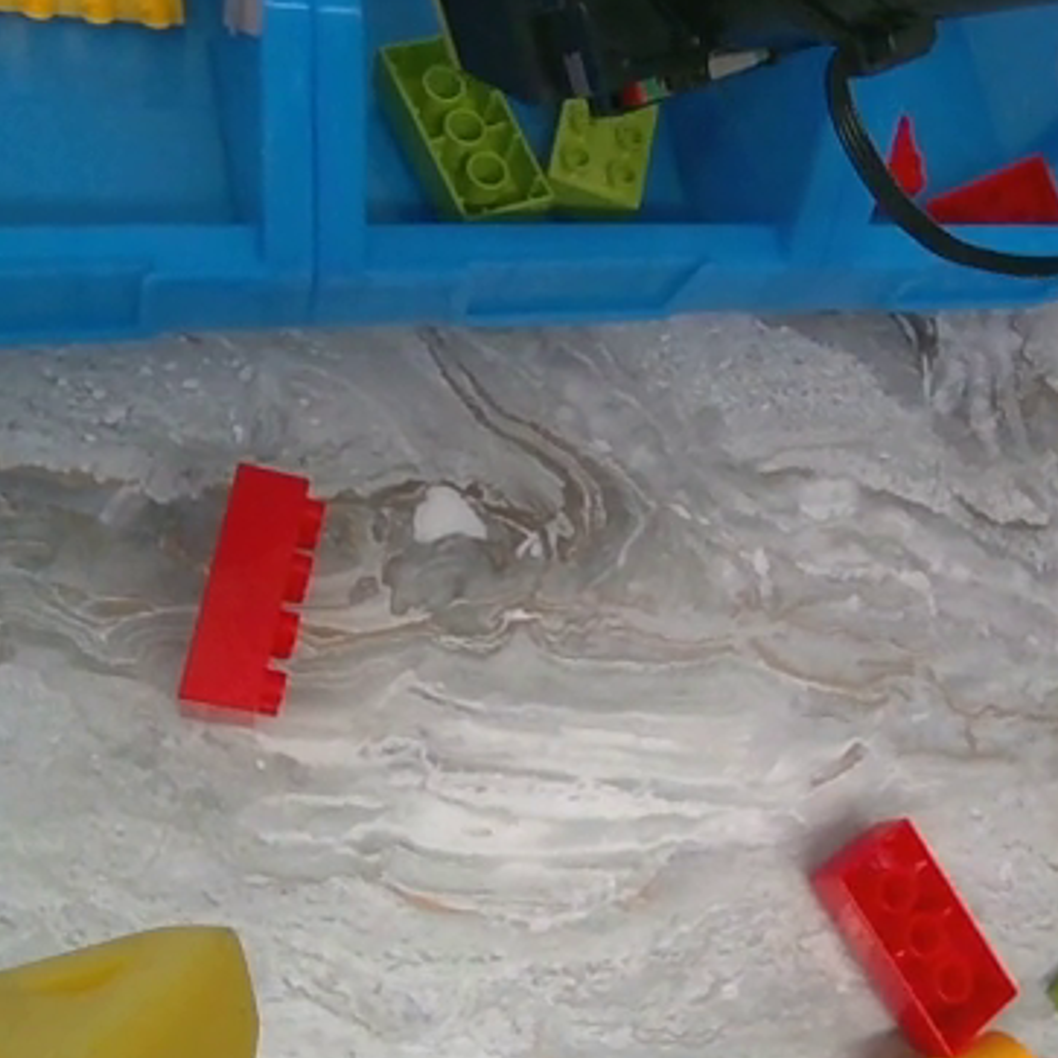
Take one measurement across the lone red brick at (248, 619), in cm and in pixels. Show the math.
True size ≈ 6.4 cm
Endpoints: (226, 712), (283, 474)
Size in pixels = √((283 - 226)² + (712 - 474)²) = 245 px
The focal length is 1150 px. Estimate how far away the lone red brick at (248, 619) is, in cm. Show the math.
Distance from the camera = focal length · true size / size in pixels = 1150 · 6.4 / 245 = 30.0 cm
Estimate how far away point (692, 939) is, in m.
0.339
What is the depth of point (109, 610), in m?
0.306
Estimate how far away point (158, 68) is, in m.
0.349
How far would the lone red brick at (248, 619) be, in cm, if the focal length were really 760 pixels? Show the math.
Distance from the camera = focal length · true size / size in pixels = 760 · 6.4 / 245 = 19.9 cm
